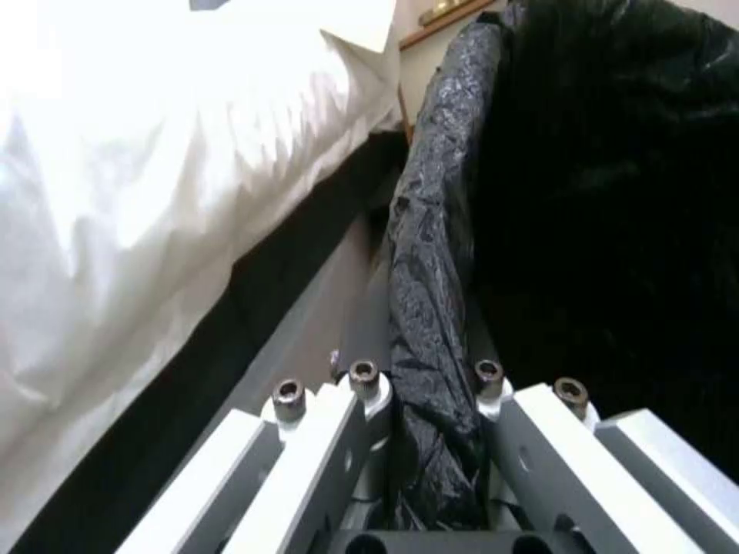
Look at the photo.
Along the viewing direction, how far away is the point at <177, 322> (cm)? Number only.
38.3

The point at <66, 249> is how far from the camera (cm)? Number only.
28.4

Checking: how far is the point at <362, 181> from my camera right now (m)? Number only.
0.963

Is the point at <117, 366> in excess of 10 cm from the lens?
Yes

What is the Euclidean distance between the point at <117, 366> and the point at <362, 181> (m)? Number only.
0.713

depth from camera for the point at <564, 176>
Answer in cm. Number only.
18.3

